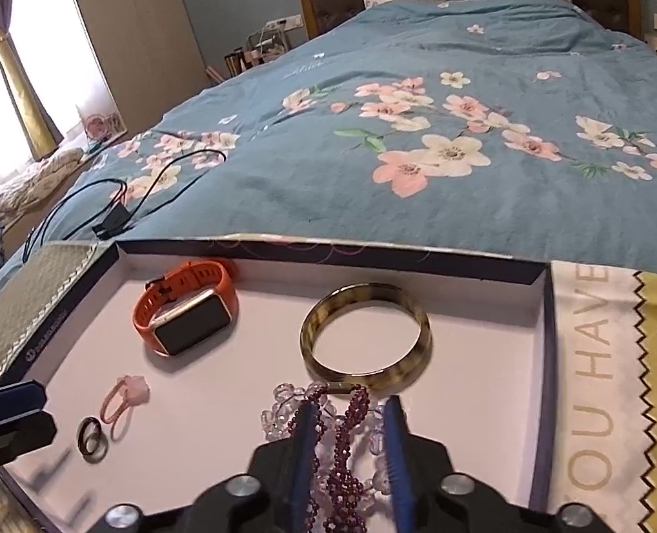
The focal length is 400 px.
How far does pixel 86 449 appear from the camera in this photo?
0.565ft

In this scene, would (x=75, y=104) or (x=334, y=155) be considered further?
(x=75, y=104)

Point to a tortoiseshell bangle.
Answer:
(366,336)

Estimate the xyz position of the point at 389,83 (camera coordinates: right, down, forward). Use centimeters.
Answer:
(10.8, -34.4, 67.7)

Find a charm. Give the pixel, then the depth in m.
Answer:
(126, 396), 0.189 m

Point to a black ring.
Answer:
(90, 437)

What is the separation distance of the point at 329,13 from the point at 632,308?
2.282 m

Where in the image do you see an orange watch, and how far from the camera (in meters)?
(186, 312), 0.202 meters

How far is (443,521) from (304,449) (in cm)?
3.8

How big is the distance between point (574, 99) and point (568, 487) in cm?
80.4

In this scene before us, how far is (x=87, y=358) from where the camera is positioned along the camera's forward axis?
230 millimetres

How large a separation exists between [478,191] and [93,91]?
2.541 m

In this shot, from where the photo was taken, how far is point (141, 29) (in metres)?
2.034

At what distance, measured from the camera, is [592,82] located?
0.720 meters

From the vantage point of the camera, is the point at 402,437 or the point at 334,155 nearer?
the point at 402,437

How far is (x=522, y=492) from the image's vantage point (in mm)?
115

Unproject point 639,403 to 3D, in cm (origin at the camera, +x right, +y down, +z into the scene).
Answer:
(13.4, 5.5, 12.4)

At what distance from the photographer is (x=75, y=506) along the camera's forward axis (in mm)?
146

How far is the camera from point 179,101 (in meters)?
2.465

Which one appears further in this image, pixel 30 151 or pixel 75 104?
pixel 75 104

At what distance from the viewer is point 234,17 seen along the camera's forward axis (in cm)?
224.2
